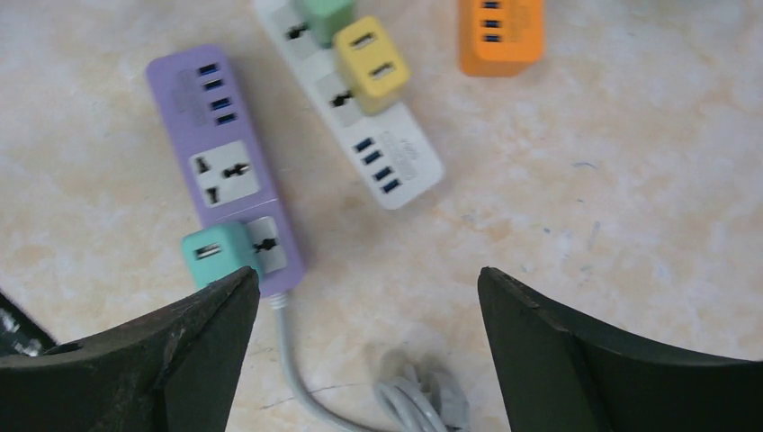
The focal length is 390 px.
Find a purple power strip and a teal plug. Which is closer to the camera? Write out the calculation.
Purple power strip: at (197, 94), depth ≈ 23.3 cm
Teal plug: at (218, 251), depth ≈ 19.8 cm
Depths: 19.8 < 23.3
Closer to the camera: teal plug
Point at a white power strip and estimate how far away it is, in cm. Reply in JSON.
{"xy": [382, 139], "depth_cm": 24.7}
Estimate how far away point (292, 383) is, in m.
0.27
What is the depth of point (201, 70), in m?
0.23
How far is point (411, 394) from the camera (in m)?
0.24
